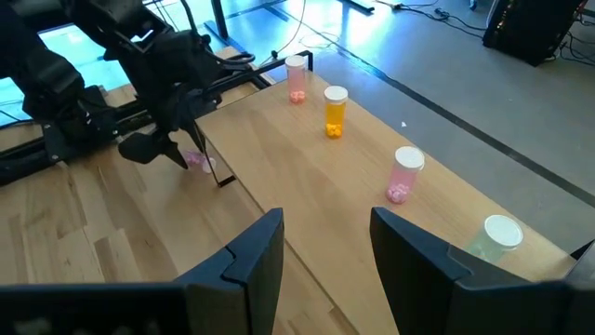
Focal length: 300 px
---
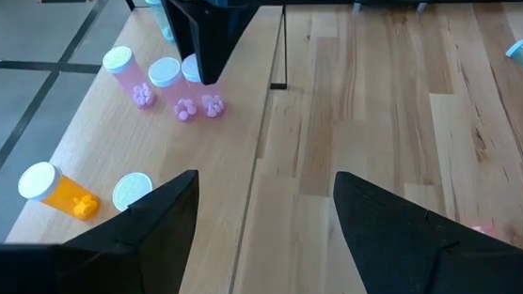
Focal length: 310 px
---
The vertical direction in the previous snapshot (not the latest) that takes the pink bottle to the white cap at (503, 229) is down.
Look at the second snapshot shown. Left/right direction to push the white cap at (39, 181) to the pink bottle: right.
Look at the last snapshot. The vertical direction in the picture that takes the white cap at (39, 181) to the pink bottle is up.
